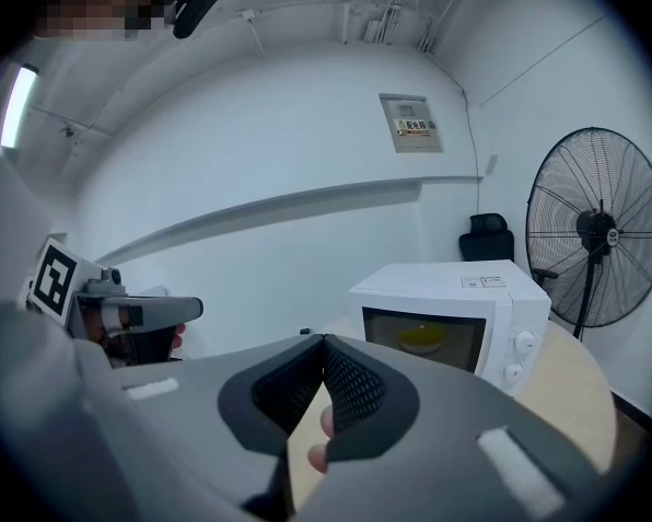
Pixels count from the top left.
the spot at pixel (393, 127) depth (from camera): 39.0 inches
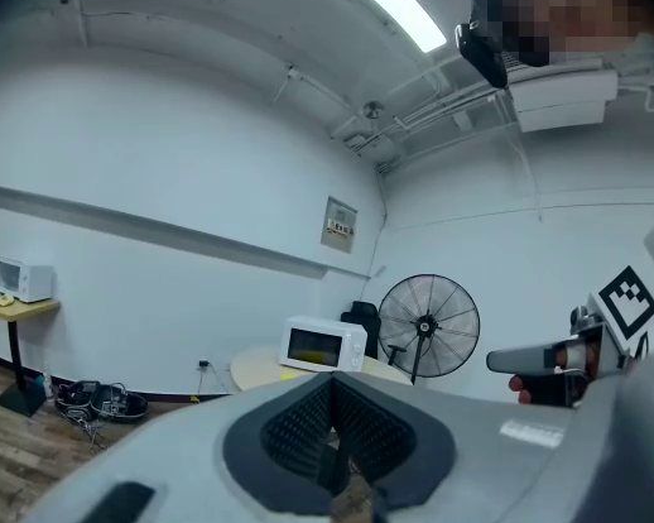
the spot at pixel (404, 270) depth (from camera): 83.5 inches
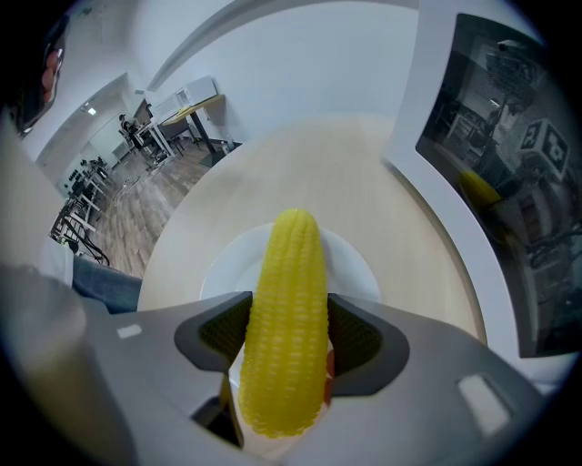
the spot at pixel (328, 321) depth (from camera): 3.0 inches
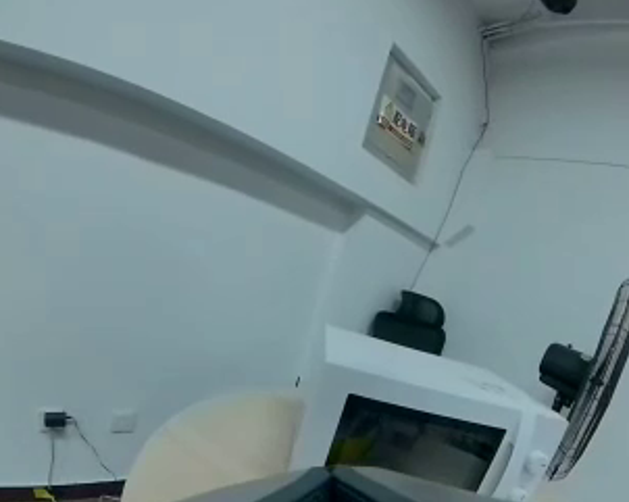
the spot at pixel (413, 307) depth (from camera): 64.2 inches
